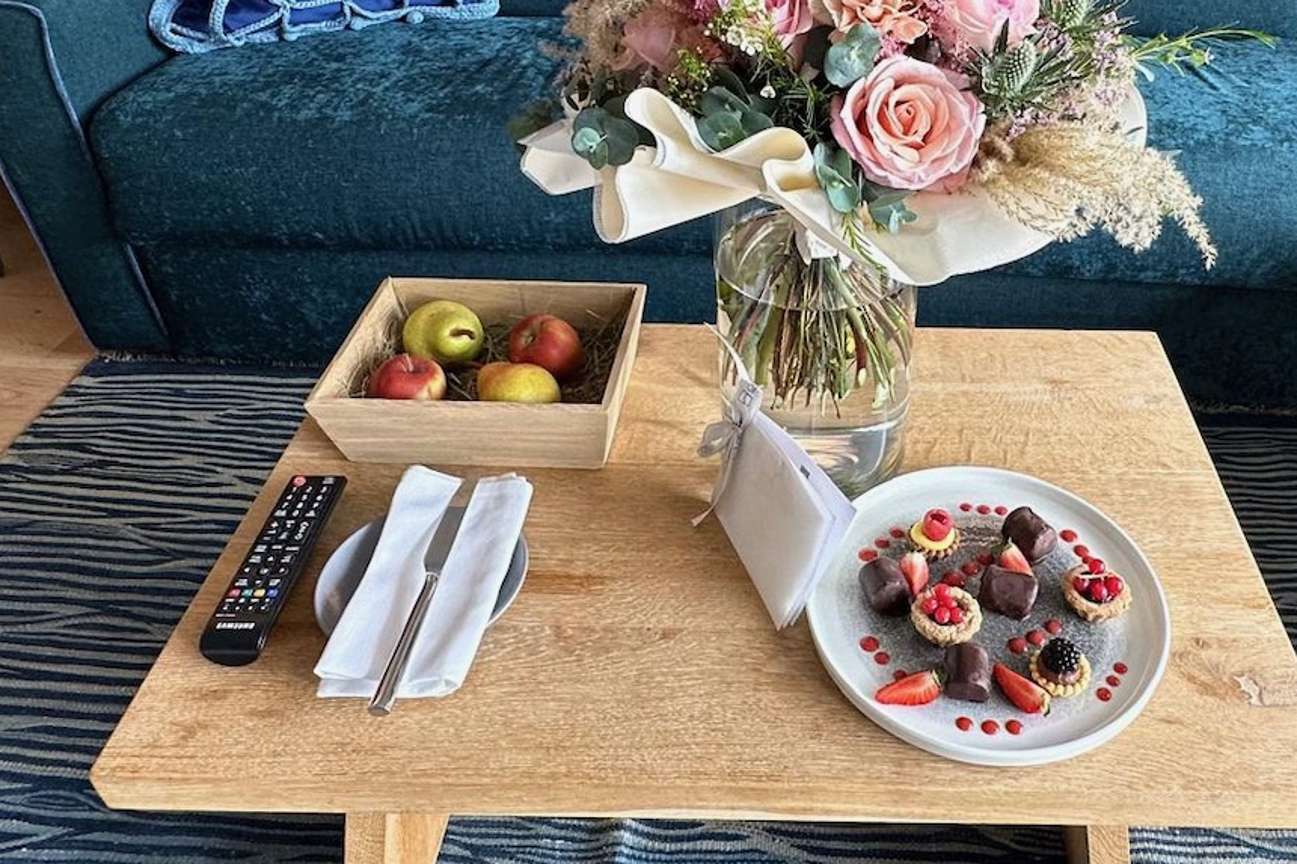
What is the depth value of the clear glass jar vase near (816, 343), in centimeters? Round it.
Along the camera's viewing axis, the clear glass jar vase near (816, 343) is 103 centimeters out.
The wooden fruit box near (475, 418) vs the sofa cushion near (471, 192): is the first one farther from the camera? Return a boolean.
false
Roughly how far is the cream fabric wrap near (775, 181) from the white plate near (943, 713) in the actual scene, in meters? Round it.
The 3D distance between the cream fabric wrap near (775, 181) and the white plate near (943, 713) comes to 0.38 meters.
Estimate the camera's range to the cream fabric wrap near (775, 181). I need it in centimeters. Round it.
The estimated depth of the cream fabric wrap near (775, 181) from the camera is 85 centimeters.
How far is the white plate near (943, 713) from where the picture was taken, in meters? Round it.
The white plate near (943, 713) has a depth from the camera of 0.91 meters.
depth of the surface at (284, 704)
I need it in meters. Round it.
From where the picture was taken, the surface at (284, 704) is about 0.92 meters away.
